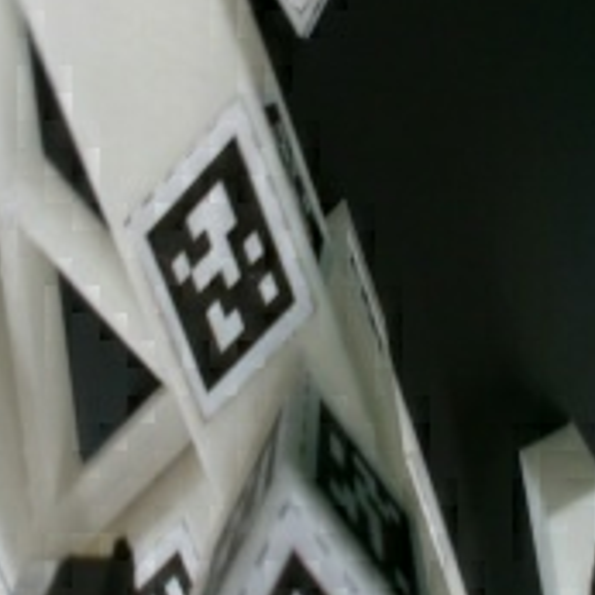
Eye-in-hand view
- Looking at this photo, what's the depth of the point at (115, 531)?
A) 4.3 inches
B) 7.8 inches
- A
- How far from the camera would you say the point at (593, 235) is?
A) 1.6 inches
B) 3.5 inches
C) 7.5 inches
- C
- Depth estimate for the point at (476, 49), please.
A) 27.7 inches
B) 14.2 inches
C) 7.3 inches
- C
- Say whether the point at (569, 29) is located less than 10 inches from the camera that shot this.
A) No
B) Yes
- B
- need distance the point at (476, 49) to the point at (569, 29)
A) 2.3 inches
B) 1.2 inches
- B
- Calculate the distance from the point at (214, 197) to the point at (500, 435).
A) 3.5 inches
B) 5.7 inches
C) 9.4 inches
D) 15.4 inches
- B
